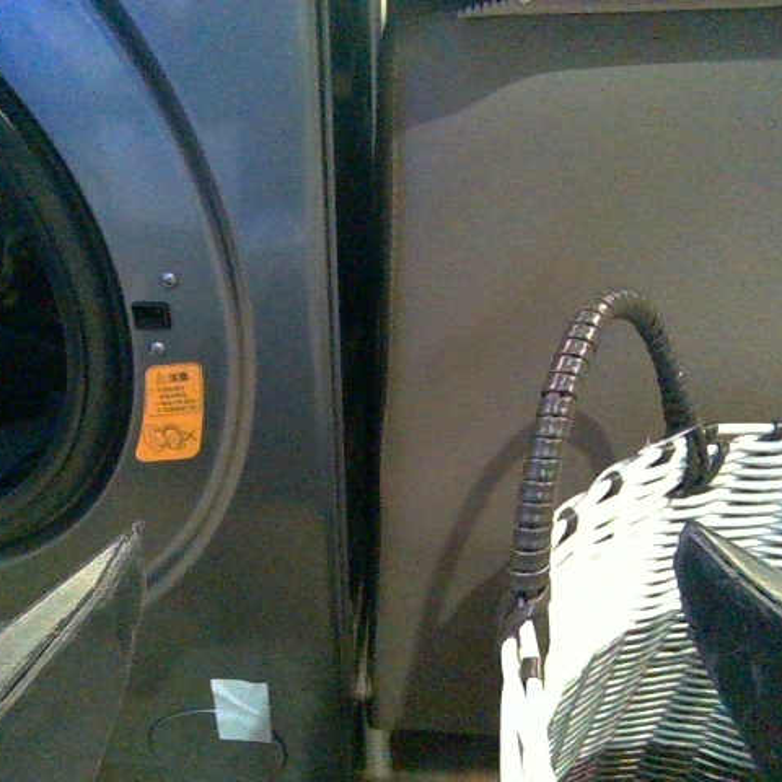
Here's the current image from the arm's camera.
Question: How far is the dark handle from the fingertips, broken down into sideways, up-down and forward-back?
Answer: Right: 5.0 centimetres, then down: 8.5 centimetres, then forward: 6.9 centimetres

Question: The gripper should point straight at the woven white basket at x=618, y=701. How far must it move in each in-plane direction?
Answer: Right: 16.1 centimetres, then down: 28.7 centimetres

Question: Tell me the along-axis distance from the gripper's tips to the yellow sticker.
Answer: 21.8 centimetres

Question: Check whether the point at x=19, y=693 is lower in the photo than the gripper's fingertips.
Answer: Yes

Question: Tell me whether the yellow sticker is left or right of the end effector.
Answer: Left

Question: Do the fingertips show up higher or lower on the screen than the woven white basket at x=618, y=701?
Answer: Higher

